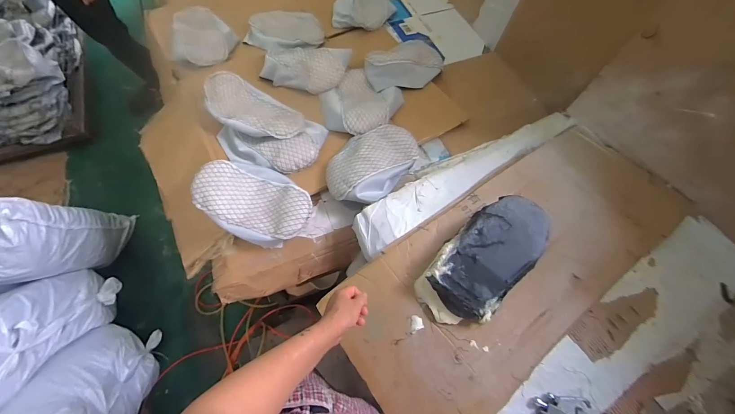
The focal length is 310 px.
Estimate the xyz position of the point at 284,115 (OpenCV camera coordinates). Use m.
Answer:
(-0.255, -0.280, 0.961)

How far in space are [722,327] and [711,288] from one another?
0.277ft

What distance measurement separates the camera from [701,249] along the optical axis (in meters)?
0.740

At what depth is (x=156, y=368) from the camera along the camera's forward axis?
126.5cm

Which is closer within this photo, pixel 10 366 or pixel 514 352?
pixel 514 352

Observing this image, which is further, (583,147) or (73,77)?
(73,77)

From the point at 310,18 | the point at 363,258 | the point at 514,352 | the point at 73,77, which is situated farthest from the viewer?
the point at 73,77

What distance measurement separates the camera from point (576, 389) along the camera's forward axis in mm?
610

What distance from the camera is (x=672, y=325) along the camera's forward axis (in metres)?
0.684

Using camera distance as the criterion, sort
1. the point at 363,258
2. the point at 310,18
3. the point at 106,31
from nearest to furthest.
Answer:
the point at 363,258 < the point at 310,18 < the point at 106,31

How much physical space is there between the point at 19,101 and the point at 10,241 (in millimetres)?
1003

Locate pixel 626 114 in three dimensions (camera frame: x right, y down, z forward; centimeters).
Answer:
(68.9, -24.6, 83.3)

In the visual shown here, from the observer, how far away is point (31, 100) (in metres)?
1.511

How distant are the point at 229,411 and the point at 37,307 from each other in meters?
1.151

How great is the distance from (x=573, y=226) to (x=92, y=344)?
1.578 metres

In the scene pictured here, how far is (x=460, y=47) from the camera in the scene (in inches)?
49.63

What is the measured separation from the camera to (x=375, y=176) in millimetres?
839

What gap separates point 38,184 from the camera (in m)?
1.665

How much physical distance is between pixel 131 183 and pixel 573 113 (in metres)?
2.172

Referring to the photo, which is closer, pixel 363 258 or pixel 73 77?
pixel 363 258

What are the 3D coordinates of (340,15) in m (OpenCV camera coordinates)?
(-0.106, -0.754, 1.241)

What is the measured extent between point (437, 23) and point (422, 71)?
388 mm

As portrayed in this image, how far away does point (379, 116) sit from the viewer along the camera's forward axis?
98.3 cm
